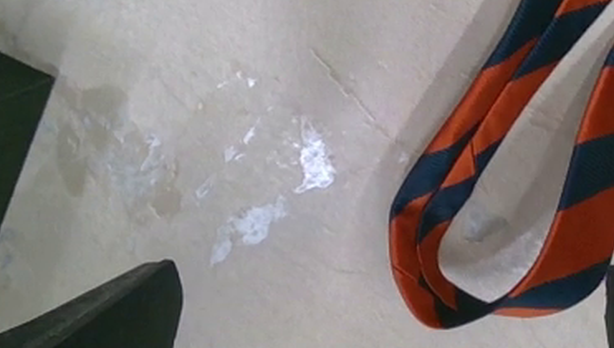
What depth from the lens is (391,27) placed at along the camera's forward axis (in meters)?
0.263

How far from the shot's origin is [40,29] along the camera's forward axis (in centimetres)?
28.5

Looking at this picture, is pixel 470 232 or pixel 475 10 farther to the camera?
pixel 470 232

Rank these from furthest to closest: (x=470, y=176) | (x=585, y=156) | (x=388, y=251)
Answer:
(x=388, y=251) > (x=470, y=176) > (x=585, y=156)

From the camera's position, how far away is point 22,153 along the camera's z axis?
0.972 feet

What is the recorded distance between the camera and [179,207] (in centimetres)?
29.9

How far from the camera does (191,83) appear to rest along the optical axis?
28.2cm

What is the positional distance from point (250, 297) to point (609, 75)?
0.170 meters

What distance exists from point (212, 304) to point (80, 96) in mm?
99

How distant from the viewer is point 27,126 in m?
0.287

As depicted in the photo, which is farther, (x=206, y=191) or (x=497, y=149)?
(x=206, y=191)

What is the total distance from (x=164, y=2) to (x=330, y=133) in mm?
78

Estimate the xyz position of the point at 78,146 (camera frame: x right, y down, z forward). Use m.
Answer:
(-0.088, -0.011, 0.298)

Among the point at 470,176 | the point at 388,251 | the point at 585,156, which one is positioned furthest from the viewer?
the point at 388,251

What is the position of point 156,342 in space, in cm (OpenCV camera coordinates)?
(-2.8, 3.2, 14.2)

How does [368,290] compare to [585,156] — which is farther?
[368,290]

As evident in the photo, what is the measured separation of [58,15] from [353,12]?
110 millimetres

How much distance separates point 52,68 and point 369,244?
140 millimetres

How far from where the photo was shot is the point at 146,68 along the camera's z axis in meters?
0.283

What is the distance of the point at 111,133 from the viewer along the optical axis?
29.4 centimetres

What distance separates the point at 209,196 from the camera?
0.971ft

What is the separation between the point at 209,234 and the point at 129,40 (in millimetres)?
82

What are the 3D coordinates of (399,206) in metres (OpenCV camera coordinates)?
(0.035, 0.012, 0.266)
